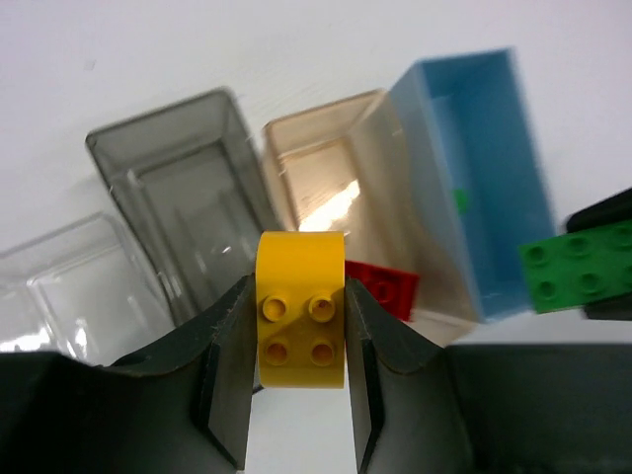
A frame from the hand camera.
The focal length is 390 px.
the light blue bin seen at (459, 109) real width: 3.3 in
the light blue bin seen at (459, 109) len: 6.5 in
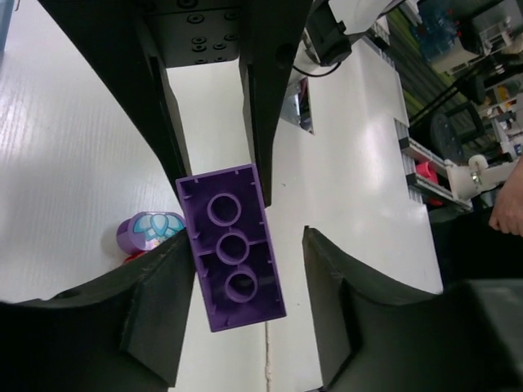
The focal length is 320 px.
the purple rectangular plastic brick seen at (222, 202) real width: 1.2 in
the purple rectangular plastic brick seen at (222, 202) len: 2.5 in
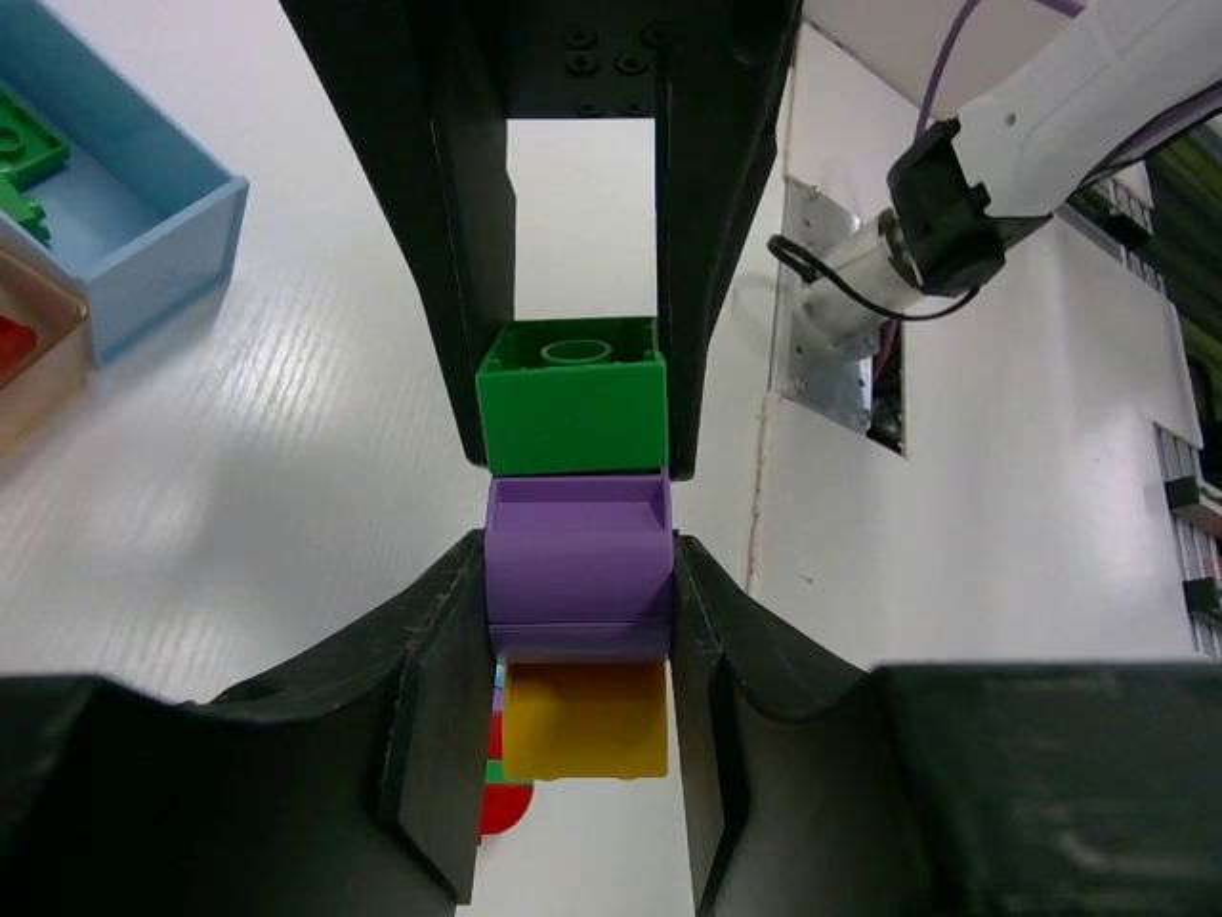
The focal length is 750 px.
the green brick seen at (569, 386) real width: 1.2 in
